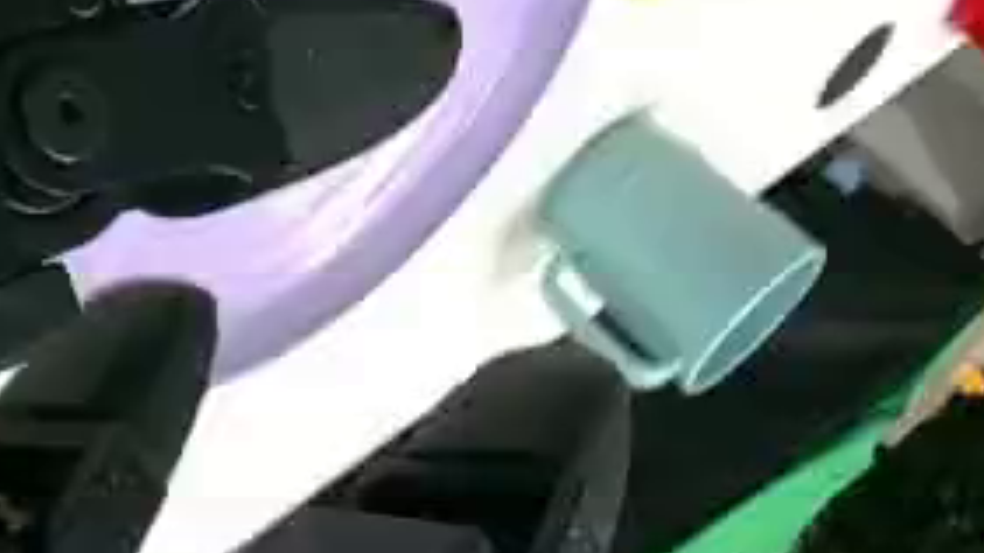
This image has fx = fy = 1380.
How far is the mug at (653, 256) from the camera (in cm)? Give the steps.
Real span ≈ 11.3 cm
Edge pixels: (554, 177), (759, 341)
Span in the image = √((759 − 554)² + (341 − 177)²) = 263 px
Depth = focal length × real span ÷ span in the image = 1380 × 11.3 ÷ 263 = 59.3 cm
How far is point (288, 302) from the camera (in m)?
0.430
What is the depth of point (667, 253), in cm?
54.2
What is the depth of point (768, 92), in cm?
66.8
